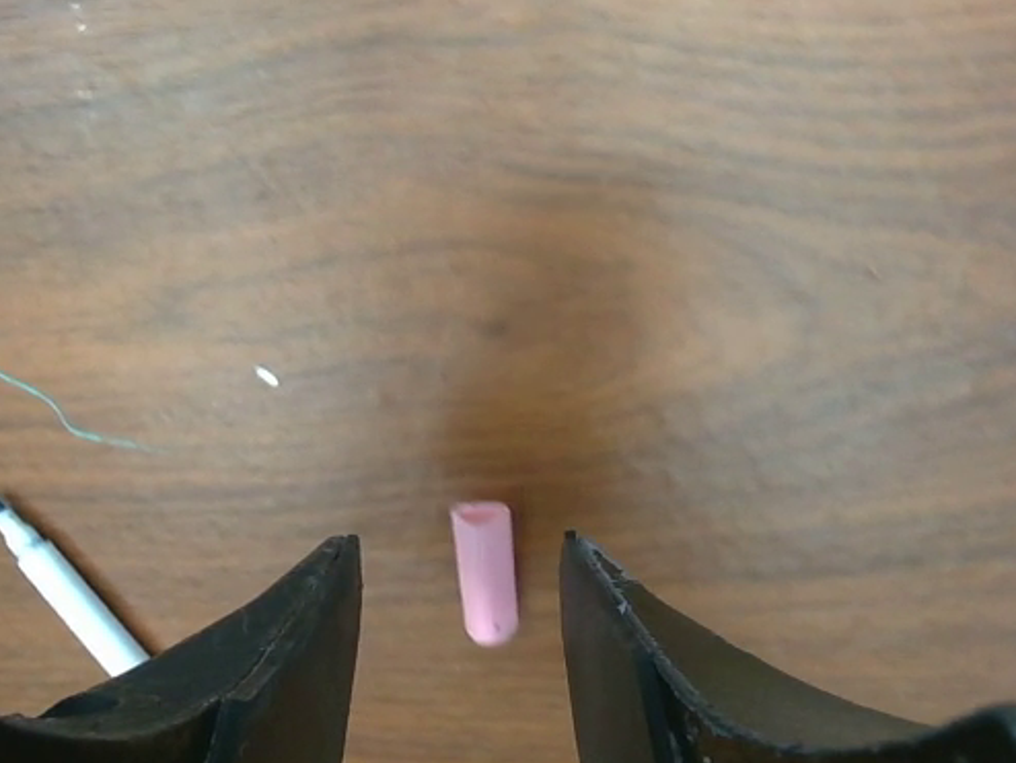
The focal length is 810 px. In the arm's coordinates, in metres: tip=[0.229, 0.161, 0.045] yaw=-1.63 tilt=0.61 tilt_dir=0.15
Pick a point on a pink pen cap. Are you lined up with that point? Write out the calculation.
Pink pen cap: at (482, 525)
Going straight down, the gripper lands at: (480, 493)
Error right in the picture ≈ 0.000 m
Error up in the picture ≈ -0.006 m
Picture right, in the arm's axes = (cos(yaw), sin(yaw)) = (cos(-1.63), sin(-1.63)) = (-0.059, -0.998)
Picture up, in the arm's axes = (-sin(yaw), cos(yaw)) = (0.998, -0.059)
Move = error right × picture right + error up × picture up = 0.000 × (-0.059, -0.998) + (-0.006) × (0.998, -0.059) = (-0.006, 0.000) m
New position = tip + move = (0.229, 0.161) + (-0.006, 0.000) = (0.223, 0.161) m
Distance to move = √((-0.006)² + 0.000²) = 0.006 m
Lined up (within 0.02 m)? 0.006 < 0.02, so yes
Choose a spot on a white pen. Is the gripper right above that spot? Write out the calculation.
White pen: at (44, 566)
Going straight down, the gripper lands at: (480, 493)
Error right in the picture ≈ -0.106 m
Error up in the picture ≈ -0.021 m
Picture right, in the arm's axes = (cos(yaw), sin(yaw)) = (cos(-1.63), sin(-1.63)) = (-0.059, -0.998)
Picture up, in the arm's axes = (-sin(yaw), cos(yaw)) = (0.998, -0.059)
Move = error right × picture right + error up × picture up = -0.106 × (-0.059, -0.998) + (-0.021) × (0.998, -0.059) = (-0.015, 0.107) m
New position = tip + move = (0.229, 0.161) + (-0.015, 0.107) = (0.214, 0.268) m
Distance to move = √((-0.015)² + 0.107²) = 0.108 m
Lined up (within 0.02 m)? 0.108 ≥ 0.02, so no
